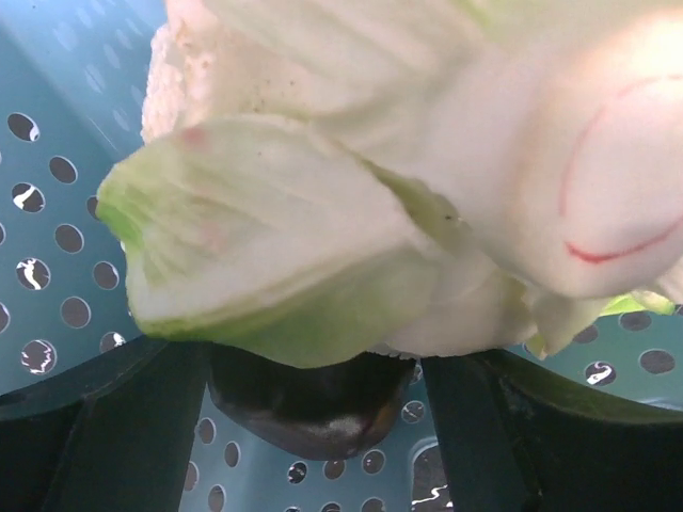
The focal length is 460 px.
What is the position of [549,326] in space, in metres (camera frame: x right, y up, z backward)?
(0.042, -0.014, -0.094)

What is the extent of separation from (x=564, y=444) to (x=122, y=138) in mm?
152

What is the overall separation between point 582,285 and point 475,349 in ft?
0.096

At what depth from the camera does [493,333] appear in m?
0.095

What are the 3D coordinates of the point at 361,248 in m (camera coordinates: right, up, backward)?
(0.003, 0.001, -0.077)

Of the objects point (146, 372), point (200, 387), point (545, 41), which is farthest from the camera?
point (200, 387)

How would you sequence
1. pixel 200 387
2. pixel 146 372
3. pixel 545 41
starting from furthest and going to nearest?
pixel 200 387, pixel 146 372, pixel 545 41

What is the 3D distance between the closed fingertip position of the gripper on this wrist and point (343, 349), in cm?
6.0

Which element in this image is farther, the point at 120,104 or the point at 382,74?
the point at 120,104

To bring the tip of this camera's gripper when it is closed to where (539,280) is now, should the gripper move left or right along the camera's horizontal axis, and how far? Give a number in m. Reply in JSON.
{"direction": "right", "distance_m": 0.042}

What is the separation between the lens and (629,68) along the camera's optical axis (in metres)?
0.063

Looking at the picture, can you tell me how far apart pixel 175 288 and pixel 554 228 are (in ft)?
0.217

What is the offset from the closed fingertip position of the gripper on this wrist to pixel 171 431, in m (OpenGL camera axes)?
(-0.032, -0.023, 0.042)

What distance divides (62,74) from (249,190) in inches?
4.24

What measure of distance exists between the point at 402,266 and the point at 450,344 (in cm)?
2.5

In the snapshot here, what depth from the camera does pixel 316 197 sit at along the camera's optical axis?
0.076 metres

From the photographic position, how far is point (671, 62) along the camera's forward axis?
63 millimetres

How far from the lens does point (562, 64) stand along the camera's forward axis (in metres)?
0.065

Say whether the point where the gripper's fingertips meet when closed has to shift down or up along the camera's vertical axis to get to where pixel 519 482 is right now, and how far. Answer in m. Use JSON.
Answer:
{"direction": "down", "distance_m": 0.018}

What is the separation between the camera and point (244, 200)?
7.8 centimetres

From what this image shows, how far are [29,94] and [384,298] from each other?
0.440 ft

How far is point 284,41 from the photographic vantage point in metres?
0.074

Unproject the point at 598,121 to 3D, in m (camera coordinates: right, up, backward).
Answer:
(0.036, 0.019, -0.065)

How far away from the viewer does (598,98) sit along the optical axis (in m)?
0.065

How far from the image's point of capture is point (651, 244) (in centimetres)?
7.4

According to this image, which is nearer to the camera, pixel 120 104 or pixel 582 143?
pixel 582 143

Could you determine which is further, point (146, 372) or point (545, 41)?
point (146, 372)
